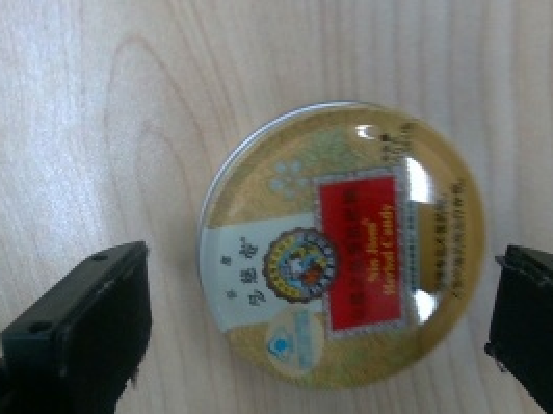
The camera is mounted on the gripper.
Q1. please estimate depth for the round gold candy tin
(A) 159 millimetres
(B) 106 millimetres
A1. B

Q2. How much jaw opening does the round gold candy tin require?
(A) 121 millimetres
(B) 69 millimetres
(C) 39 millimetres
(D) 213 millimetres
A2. B

